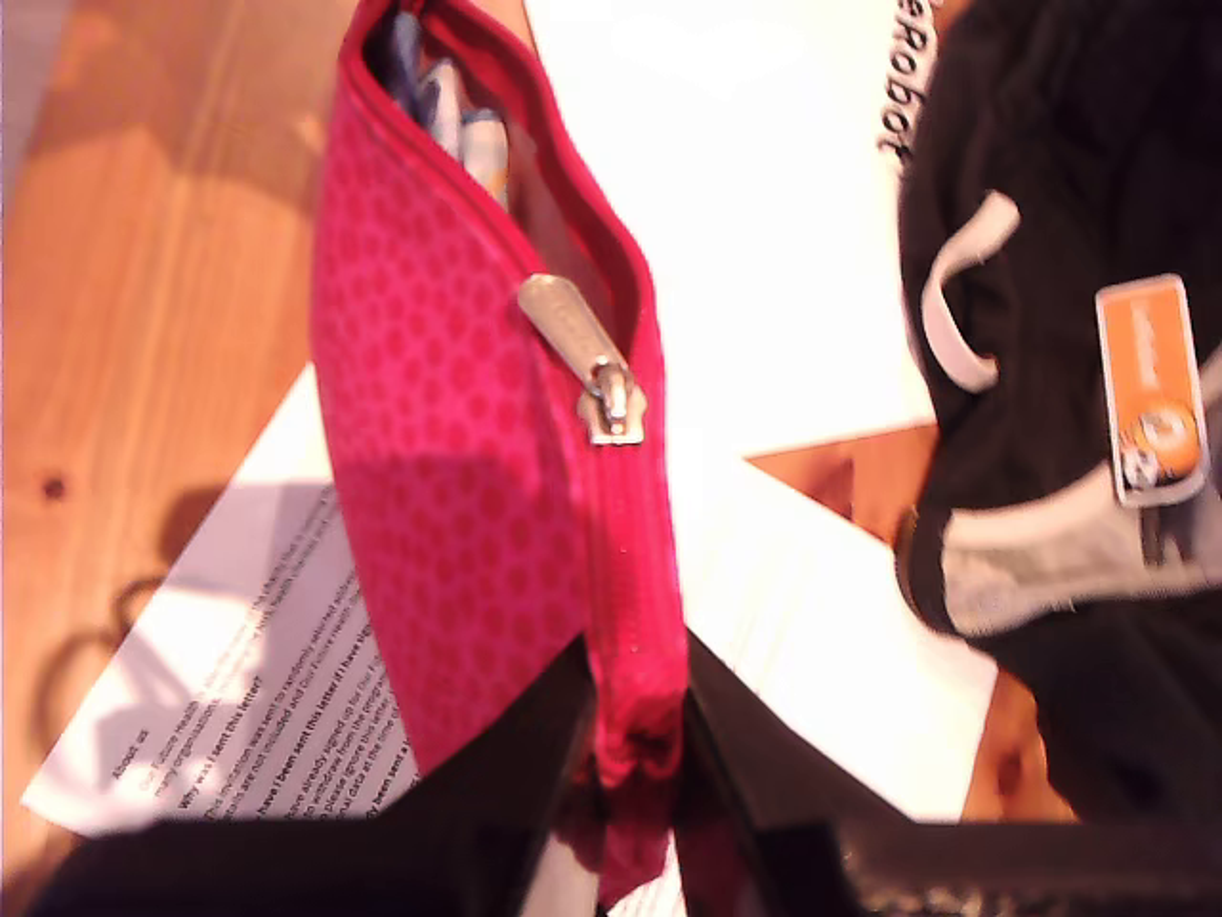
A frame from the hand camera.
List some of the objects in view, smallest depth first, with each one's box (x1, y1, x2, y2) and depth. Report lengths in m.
white paper sheet: [23, 371, 416, 835], 0.274 m
white paper sheet: [670, 441, 997, 821], 0.343 m
white paper sheet: [527, 0, 932, 455], 0.381 m
black backpack: [897, 0, 1222, 818], 0.427 m

